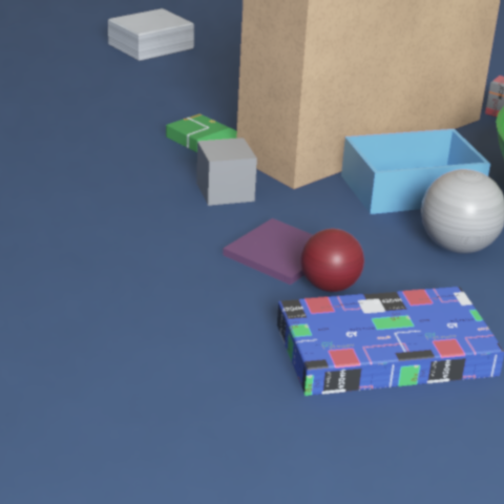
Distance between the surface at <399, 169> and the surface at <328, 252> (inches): 5.3
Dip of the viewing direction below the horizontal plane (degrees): 31
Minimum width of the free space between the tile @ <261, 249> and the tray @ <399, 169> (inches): 2.4
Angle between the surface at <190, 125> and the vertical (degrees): 90
